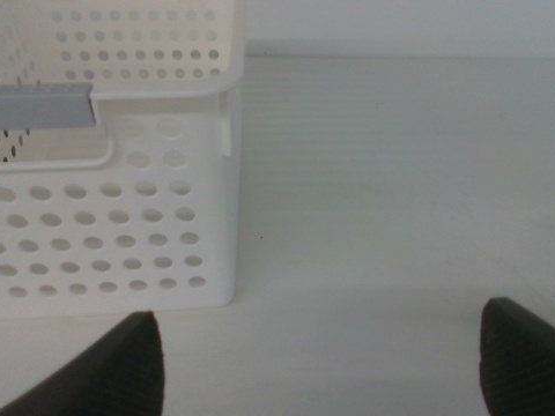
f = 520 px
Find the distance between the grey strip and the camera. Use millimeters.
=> From where the picture was taken, the grey strip is about 204mm away.
